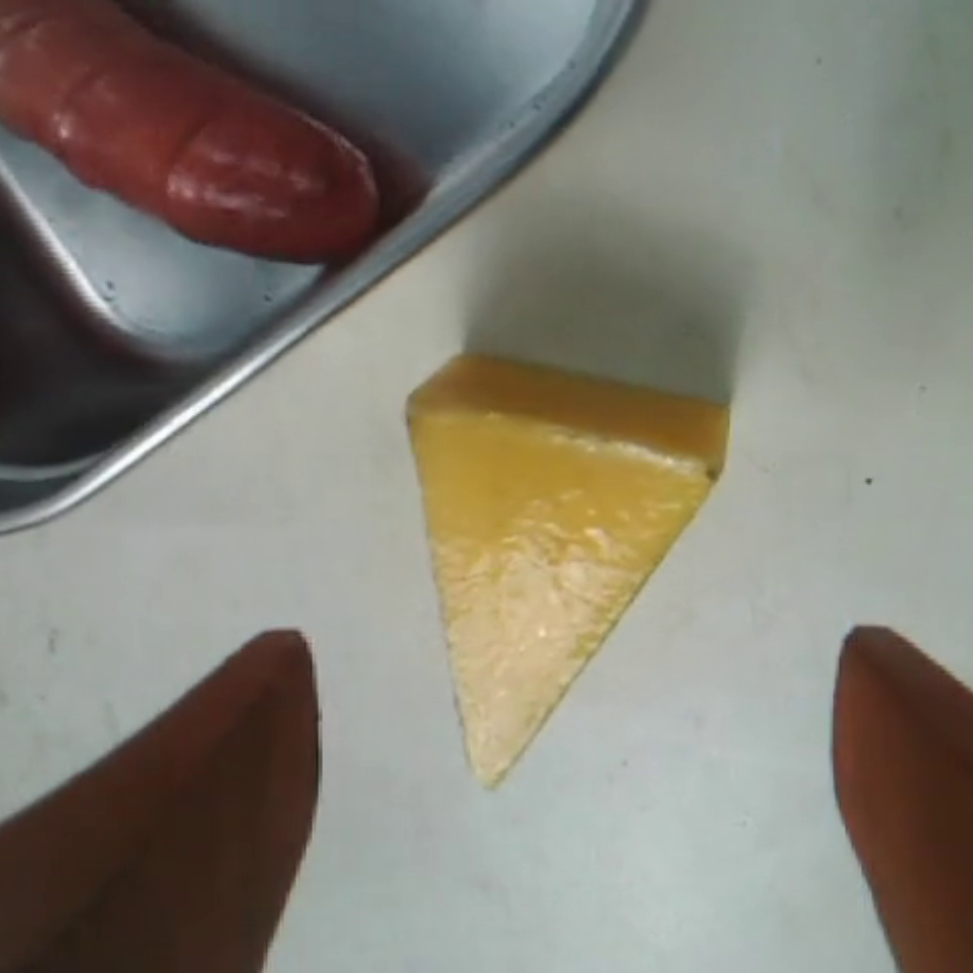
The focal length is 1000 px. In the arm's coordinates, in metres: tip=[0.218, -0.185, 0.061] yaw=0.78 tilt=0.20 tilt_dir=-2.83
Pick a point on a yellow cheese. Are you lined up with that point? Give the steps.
Yellow cheese: at (556, 528)
Going straight down, the gripper lands at: (612, 594)
Offset right in the picture ≈ -0.009 m
Offset up in the picture ≈ 0.010 m
Picture right, in the arm's axes = (cos(yaw), sin(yaw)) = (cos(0.78), sin(0.78)) = (0.711, 0.703)
Picture up, in the arm's axes = (-sin(yaw), cos(yaw)) = (-0.703, 0.711)
Move = offset right × picture right + offset up × picture up = -0.009 × (0.711, 0.703) + 0.010 × (-0.703, 0.711) = (-0.013, 0.001) m
New position = tip + move = (0.218, -0.185) + (-0.013, 0.001) = (0.205, -0.184) m
Length of the move = √((-0.013)² + 0.001²) = 0.013 m
Lined up (within 0.02 m)? 0.013 < 0.02, so yes
